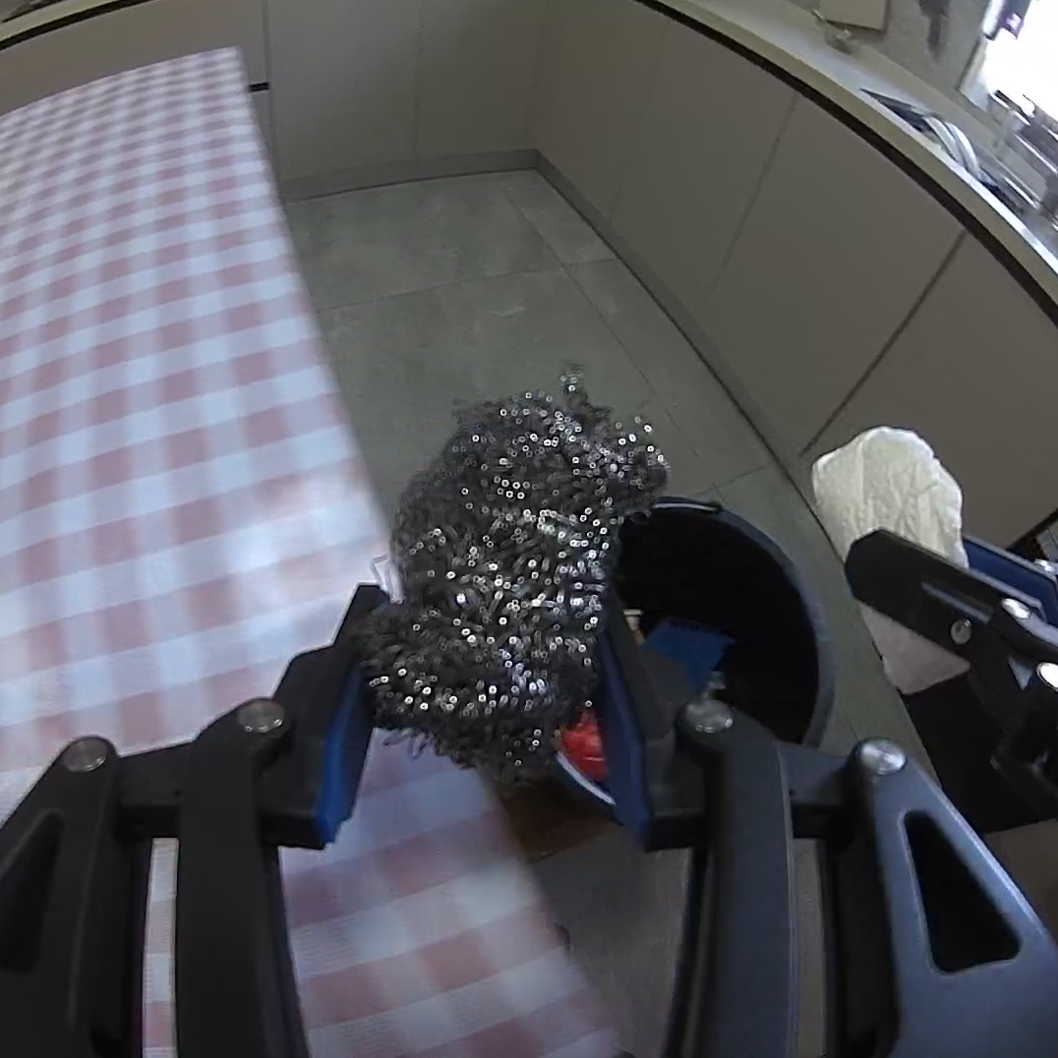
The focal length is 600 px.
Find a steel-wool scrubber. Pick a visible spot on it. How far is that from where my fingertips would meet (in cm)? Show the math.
Where the fingertips would meet: pixel (476, 605), depth ≈ 13.1 cm
Steel-wool scrubber: pixel (524, 567), depth ≈ 9.9 cm
Forward = object depth - fingertip depth = 9.9 - 13.1 = -3.2 cm
Right of the fingertips ≈ 0.8 cm
Down from the fingertips ≈ -1.5 cm
Total distance = √(forward² + right² + down²) = √((-3.2)² + 0.8² + (-1.5)²) = 3.6 cm
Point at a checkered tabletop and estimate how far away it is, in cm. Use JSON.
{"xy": [6, 371], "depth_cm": 20.1}
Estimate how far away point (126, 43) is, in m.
1.057
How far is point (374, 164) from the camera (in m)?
1.737
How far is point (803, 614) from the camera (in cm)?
39.4
